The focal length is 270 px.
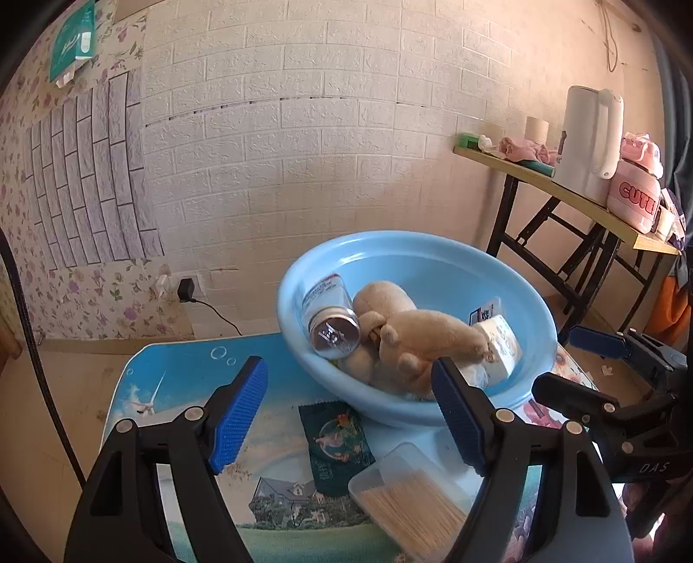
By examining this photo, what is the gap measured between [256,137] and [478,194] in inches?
27.34

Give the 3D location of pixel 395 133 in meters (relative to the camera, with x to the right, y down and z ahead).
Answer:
(0.125, -0.416, 0.617)

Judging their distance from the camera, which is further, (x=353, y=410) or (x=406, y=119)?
(x=406, y=119)

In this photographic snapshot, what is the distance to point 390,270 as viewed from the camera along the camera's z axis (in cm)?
32.8

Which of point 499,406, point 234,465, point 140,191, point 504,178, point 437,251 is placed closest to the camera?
point 499,406

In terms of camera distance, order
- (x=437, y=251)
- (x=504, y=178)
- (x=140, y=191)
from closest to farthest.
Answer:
(x=437, y=251), (x=140, y=191), (x=504, y=178)

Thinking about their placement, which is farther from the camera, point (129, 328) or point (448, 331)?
point (129, 328)

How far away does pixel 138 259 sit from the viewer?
652 mm

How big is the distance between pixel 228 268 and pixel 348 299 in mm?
682

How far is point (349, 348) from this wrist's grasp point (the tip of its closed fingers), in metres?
0.029

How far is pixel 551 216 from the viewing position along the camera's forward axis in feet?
1.927

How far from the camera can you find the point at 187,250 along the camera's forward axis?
68.5 cm

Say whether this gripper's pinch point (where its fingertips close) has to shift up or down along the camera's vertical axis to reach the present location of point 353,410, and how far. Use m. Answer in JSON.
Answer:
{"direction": "down", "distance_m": 0.070}

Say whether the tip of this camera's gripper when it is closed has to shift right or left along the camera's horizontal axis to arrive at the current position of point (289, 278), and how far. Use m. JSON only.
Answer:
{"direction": "left", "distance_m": 0.051}

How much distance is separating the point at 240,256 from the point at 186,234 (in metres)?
0.180

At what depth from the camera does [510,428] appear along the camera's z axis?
62 mm

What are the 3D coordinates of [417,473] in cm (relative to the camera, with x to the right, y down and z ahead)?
(5.4, 14.4, 16.8)

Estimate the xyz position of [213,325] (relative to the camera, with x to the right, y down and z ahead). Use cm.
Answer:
(-48.3, 12.7, 86.0)

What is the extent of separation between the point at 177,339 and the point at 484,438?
42.31 inches

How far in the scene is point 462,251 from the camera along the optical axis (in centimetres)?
30.6

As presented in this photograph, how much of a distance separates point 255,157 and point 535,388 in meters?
0.699

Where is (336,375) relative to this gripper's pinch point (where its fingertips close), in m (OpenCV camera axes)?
(-0.006, 0.014, 0.016)

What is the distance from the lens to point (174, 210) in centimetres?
60.6

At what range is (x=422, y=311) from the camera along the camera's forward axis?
14.9 centimetres

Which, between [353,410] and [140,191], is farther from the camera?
[140,191]

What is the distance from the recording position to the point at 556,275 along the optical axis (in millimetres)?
532

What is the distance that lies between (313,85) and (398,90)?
22.1 centimetres
